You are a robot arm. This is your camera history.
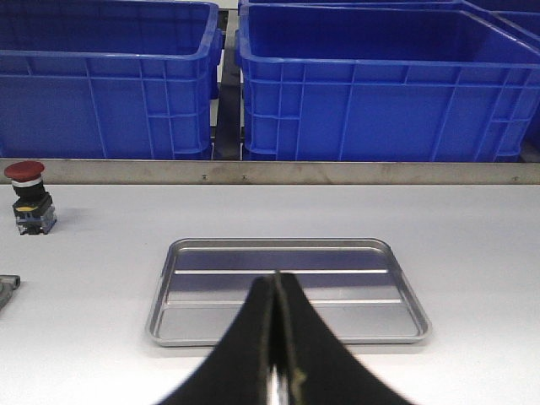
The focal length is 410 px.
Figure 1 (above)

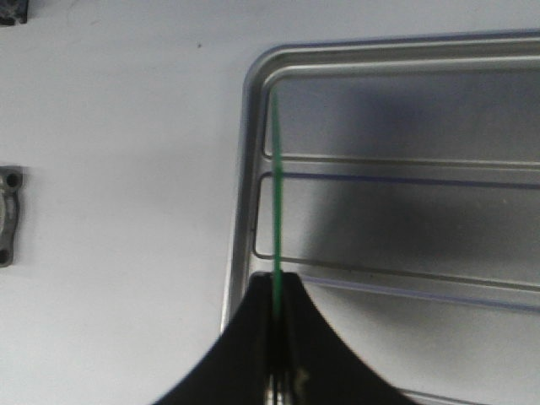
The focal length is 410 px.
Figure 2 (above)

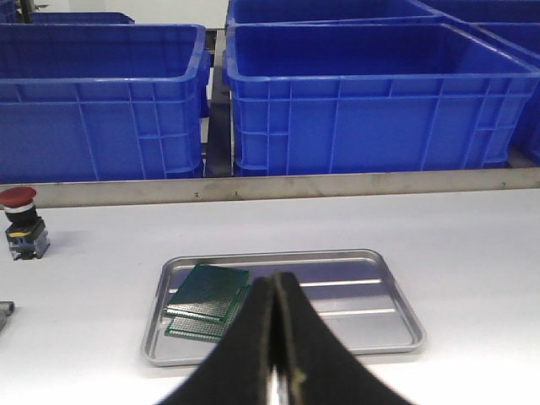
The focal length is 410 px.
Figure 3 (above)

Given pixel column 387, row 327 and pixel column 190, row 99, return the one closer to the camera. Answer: Pixel column 387, row 327.
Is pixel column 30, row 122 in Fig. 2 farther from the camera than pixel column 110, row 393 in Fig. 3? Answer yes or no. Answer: No.
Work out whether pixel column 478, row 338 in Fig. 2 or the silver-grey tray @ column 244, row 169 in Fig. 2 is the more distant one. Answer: The silver-grey tray @ column 244, row 169 in Fig. 2.
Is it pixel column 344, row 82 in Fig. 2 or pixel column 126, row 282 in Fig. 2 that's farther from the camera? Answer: Pixel column 126, row 282 in Fig. 2.
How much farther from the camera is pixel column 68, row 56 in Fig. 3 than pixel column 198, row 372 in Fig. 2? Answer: 68.4 centimeters.
